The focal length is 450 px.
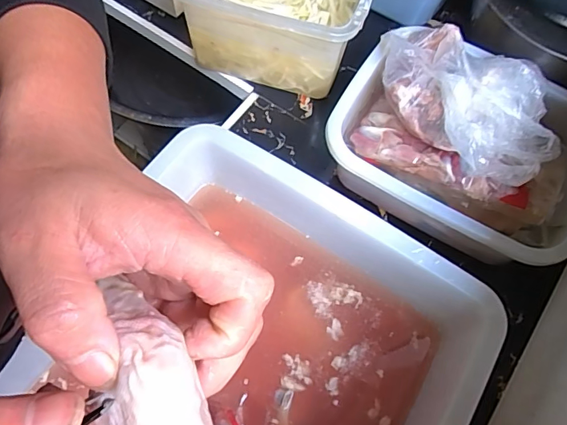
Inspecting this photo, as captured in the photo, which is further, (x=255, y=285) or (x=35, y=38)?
(x=35, y=38)

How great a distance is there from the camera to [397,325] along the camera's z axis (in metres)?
0.476

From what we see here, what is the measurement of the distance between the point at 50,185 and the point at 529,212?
480 mm

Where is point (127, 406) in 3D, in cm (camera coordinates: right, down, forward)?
(-4.9, 6.1, 13.9)

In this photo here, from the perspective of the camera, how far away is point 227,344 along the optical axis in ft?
0.517

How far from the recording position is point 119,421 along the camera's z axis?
0.466 ft

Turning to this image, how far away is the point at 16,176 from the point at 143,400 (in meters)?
0.094

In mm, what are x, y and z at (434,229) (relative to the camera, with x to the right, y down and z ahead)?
(182, 21, 549)

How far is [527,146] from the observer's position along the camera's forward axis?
48.4 cm

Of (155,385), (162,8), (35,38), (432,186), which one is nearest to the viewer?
(155,385)

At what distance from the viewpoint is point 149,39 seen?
2.365ft

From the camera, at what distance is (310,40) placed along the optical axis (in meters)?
0.557

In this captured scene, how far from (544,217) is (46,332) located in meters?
0.500

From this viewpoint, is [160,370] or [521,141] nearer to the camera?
[160,370]

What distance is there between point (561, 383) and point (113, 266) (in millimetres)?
376

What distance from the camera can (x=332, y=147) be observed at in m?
0.527

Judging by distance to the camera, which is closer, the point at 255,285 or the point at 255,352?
the point at 255,285

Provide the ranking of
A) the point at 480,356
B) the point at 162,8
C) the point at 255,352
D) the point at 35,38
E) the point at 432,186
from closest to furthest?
the point at 35,38 < the point at 480,356 < the point at 255,352 < the point at 432,186 < the point at 162,8

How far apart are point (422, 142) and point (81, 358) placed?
1.510 ft

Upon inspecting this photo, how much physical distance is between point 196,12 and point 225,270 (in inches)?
20.01

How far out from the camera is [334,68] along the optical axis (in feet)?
1.967

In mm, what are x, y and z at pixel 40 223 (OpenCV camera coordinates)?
(-81, 4, 149)

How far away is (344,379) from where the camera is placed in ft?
1.484
